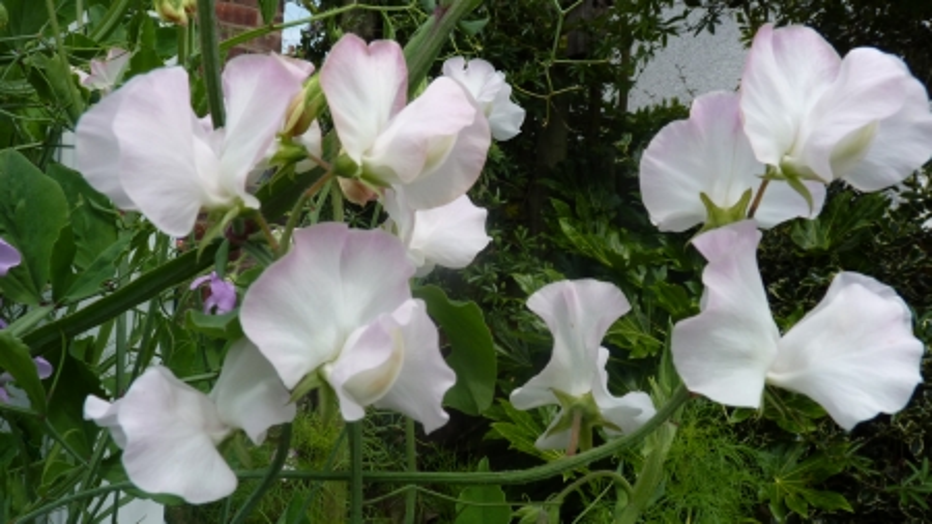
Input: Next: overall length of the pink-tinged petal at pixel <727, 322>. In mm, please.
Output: 37 mm.
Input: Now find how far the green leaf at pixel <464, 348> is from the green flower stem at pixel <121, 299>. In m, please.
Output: 0.075 m.
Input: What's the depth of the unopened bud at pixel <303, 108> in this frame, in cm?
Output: 30.0 cm.
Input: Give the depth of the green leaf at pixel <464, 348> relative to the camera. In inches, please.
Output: 13.1 in.
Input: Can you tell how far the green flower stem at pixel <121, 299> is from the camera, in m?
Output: 0.317 m.
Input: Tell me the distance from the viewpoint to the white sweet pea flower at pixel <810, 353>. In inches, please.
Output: 12.7 in.
